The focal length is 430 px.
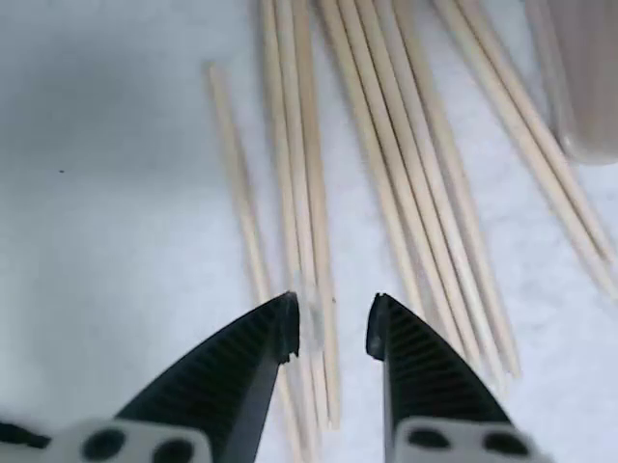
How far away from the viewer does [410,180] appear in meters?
0.190

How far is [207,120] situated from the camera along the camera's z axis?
18.3 cm

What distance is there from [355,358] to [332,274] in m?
0.047

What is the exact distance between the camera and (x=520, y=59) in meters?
0.179

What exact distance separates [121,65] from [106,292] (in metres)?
0.103

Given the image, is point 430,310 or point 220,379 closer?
point 220,379

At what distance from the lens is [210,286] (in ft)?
0.673

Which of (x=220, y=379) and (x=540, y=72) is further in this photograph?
(x=540, y=72)

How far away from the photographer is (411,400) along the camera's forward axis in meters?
0.088

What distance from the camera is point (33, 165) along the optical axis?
18.6 cm

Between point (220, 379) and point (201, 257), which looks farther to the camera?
point (201, 257)

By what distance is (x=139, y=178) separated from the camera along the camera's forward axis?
190 millimetres

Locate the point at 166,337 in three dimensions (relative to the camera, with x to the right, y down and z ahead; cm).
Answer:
(-7.4, 5.1, 21.2)

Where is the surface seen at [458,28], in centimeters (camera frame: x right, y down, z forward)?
(5.5, -8.0, 17.2)

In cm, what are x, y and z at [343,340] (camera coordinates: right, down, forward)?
(1.2, 5.4, 21.5)

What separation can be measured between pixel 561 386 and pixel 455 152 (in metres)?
0.135

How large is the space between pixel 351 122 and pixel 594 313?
0.149 metres

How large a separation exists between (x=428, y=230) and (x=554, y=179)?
0.188ft

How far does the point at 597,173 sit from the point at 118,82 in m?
0.208

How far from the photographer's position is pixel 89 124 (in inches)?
7.19

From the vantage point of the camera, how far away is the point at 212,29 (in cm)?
17.2
